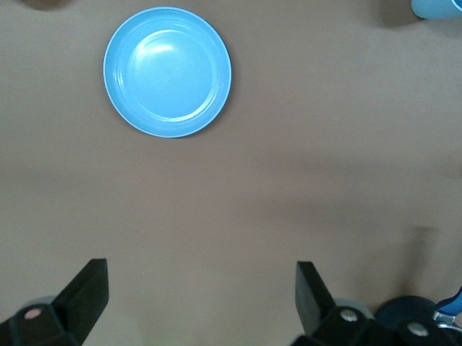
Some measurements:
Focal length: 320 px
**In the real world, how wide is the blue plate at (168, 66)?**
Approx. 19.9 centimeters.

